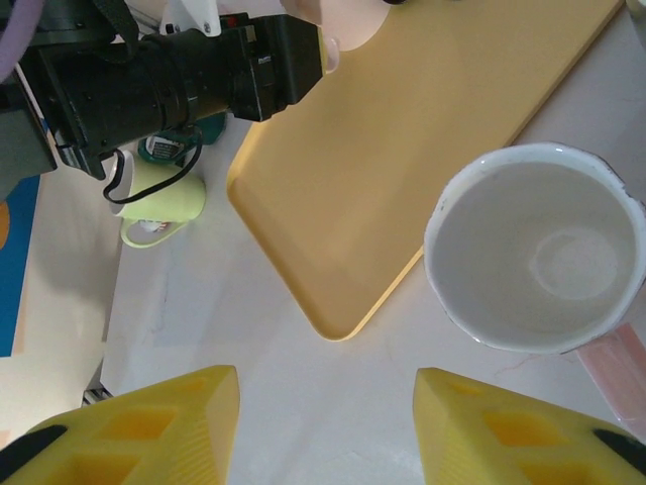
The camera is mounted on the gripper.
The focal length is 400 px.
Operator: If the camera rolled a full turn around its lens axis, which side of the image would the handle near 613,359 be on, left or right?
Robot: right
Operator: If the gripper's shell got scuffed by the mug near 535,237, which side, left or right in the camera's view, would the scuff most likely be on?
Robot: right
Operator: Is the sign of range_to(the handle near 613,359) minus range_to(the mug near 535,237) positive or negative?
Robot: negative
